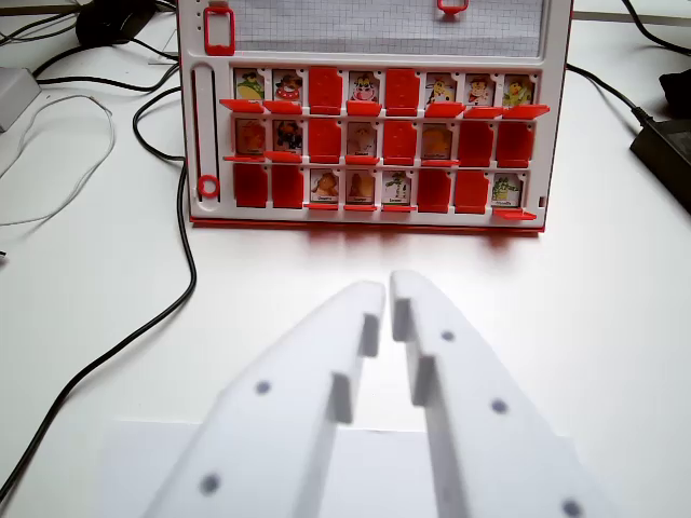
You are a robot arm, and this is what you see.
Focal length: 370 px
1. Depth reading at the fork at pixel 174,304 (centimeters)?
Not in this picture
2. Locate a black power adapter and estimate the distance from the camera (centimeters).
664,151, 35.8 cm
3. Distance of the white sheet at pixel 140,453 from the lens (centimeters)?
22.8 cm
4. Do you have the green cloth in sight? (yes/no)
No
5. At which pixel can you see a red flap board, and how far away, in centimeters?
367,221, 32.8 cm
